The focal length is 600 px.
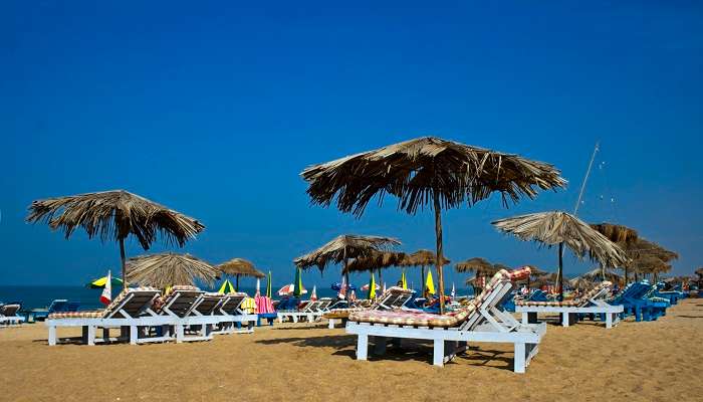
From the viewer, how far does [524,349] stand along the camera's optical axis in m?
5.74

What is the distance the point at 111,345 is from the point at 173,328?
66.6 inches

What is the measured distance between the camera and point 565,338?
9.05 m

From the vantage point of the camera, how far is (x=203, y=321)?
10203mm

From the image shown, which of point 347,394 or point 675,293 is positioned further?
point 675,293

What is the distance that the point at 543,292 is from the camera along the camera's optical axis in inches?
875

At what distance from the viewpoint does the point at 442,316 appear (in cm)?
641

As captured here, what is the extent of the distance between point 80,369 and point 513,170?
5488mm

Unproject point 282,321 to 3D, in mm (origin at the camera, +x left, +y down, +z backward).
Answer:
(2178, 3799, -19078)

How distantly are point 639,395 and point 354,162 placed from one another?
3.99 meters

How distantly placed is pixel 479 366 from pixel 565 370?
84 centimetres

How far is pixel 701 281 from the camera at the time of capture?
4828 cm

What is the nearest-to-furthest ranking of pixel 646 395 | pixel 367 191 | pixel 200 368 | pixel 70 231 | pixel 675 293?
pixel 646 395
pixel 200 368
pixel 367 191
pixel 70 231
pixel 675 293

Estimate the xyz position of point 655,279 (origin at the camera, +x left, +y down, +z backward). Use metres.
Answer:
(-20.56, 5.33, -40.78)

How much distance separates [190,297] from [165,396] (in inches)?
206

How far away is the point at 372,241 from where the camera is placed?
14.8 meters

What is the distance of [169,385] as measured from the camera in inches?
207

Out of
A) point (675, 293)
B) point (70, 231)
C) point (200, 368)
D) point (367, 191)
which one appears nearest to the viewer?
point (200, 368)

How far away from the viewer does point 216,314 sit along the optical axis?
37.8ft

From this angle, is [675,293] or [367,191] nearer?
[367,191]

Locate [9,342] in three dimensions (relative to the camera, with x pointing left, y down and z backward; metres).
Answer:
(5.89, 2.43, -10.38)

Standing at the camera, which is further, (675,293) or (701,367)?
(675,293)

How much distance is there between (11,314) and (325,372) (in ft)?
56.8
